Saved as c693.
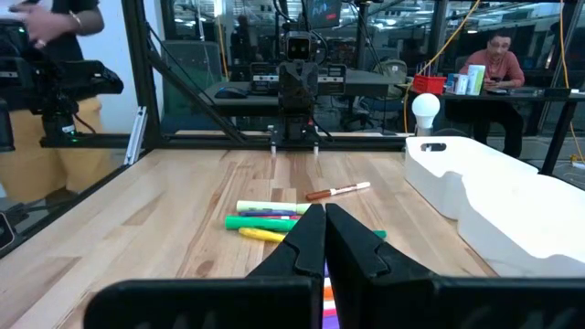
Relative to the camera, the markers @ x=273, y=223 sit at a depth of 0.414 m.
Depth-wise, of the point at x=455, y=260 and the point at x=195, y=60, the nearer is the point at x=455, y=260.
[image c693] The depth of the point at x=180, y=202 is 0.489 m.
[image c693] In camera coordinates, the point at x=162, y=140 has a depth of 0.749 m.
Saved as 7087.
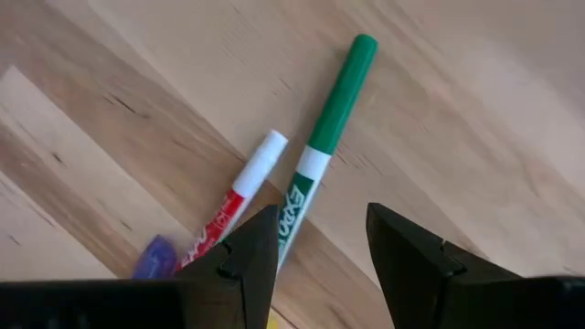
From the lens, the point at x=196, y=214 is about 0.135 m away.
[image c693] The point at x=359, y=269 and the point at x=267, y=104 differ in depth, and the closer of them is the point at x=359, y=269.
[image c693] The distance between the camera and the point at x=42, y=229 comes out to 0.406 m.
